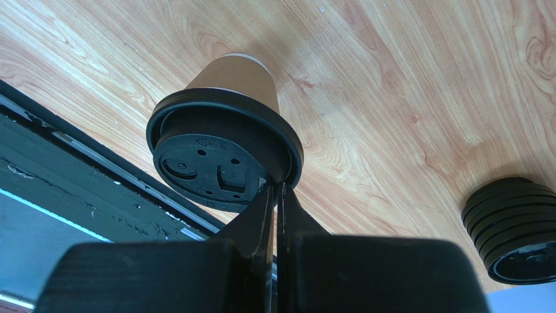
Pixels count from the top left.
Question: Ranking the spot at pixel column 122, row 159 and the spot at pixel column 483, row 279 by distance from the camera, which comes out farther?
Answer: the spot at pixel column 483, row 279

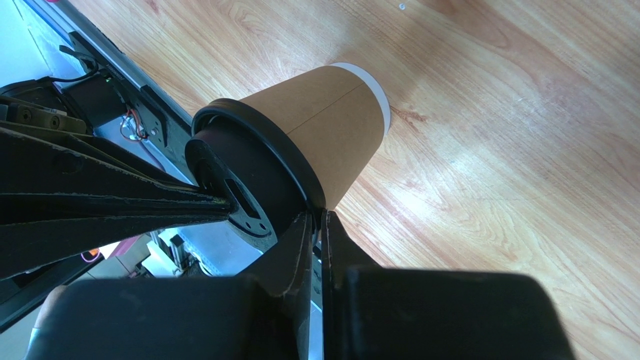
Question: Ranking the spot at pixel column 378, row 31 and the spot at pixel column 156, row 86 by distance from the camera, which comes out farther?
Answer: the spot at pixel column 156, row 86

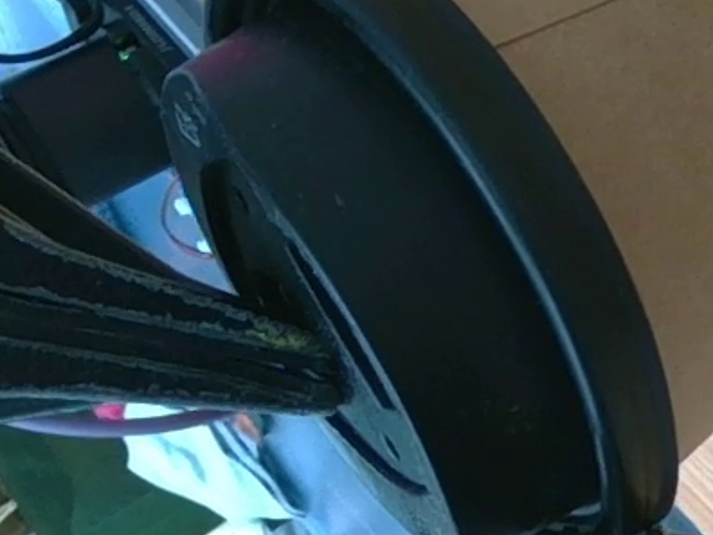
Question: Ranking the spot at pixel column 0, row 4 and the spot at pixel column 326, row 170 by distance from the camera, which comes out farther?
Answer: the spot at pixel column 0, row 4

